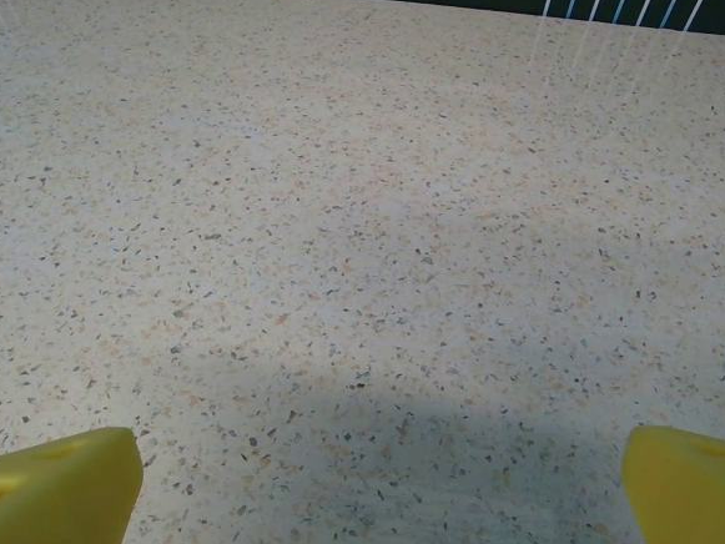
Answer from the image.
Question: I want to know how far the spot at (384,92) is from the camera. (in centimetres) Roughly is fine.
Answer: Its depth is about 31 centimetres.

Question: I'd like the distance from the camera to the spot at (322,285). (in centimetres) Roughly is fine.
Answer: It's roughly 22 centimetres from the lens.

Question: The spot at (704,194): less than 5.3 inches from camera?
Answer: No.

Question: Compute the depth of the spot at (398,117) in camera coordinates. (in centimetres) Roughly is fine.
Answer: The camera is 30 centimetres from the spot at (398,117).

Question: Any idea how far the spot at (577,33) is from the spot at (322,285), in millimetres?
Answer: Roughly 309 millimetres.

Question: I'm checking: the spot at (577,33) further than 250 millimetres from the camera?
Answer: Yes.

